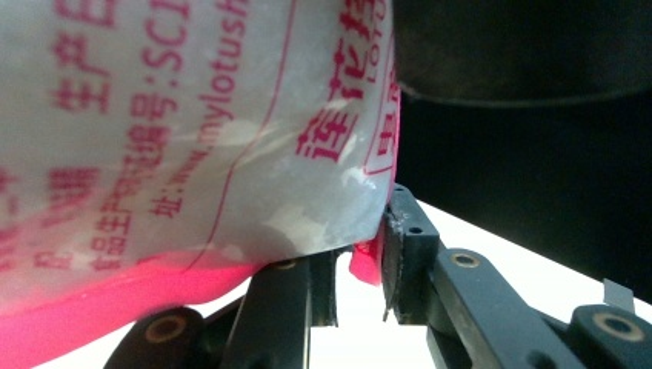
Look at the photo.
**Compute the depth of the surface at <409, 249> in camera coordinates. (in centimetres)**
Around 7.4 centimeters.

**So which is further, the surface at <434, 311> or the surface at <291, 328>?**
The surface at <434, 311>.

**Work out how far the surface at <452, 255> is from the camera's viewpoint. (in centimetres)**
Around 7.2 centimeters.

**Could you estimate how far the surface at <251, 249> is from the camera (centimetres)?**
Around 6.4 centimeters.

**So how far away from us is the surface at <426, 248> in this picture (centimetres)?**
Around 7.4 centimeters.

